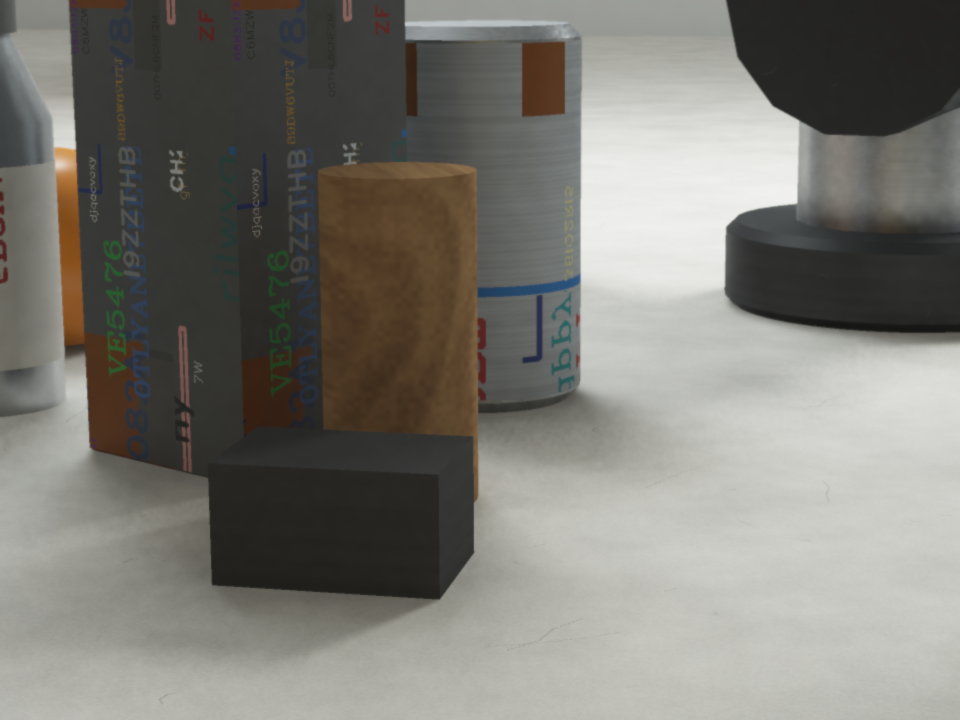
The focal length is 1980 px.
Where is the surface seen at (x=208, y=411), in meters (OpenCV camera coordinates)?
(-0.075, 0.014, 0.550)

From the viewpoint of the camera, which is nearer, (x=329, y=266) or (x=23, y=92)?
(x=329, y=266)

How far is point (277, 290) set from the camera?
1.786 ft

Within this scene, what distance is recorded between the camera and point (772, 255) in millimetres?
782

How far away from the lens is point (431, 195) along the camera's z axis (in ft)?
1.643

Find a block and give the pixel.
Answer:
(342, 512)

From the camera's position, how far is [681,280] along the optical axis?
2.915ft

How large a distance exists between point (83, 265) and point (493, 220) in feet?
0.418

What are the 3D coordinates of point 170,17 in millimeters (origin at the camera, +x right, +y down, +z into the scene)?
(-84, -93, 534)

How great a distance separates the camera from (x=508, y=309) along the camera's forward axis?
623 mm

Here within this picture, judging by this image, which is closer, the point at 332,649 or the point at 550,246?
the point at 332,649

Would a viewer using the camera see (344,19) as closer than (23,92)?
Yes

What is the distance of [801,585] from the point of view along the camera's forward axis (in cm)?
45.8

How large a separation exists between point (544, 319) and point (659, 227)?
44.3 cm

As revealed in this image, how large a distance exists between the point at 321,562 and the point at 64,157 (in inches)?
12.47

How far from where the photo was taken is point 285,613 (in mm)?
441

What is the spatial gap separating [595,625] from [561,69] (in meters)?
0.239

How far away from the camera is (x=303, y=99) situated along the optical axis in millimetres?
543
